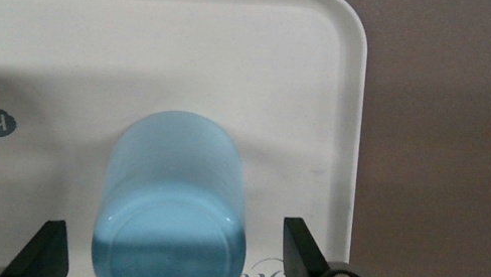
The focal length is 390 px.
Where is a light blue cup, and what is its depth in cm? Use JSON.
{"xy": [168, 235], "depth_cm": 13.1}
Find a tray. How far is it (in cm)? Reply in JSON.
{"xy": [55, 60], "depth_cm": 20.8}
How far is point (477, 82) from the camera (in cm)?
22.6
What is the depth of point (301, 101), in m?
0.218
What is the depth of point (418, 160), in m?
0.230
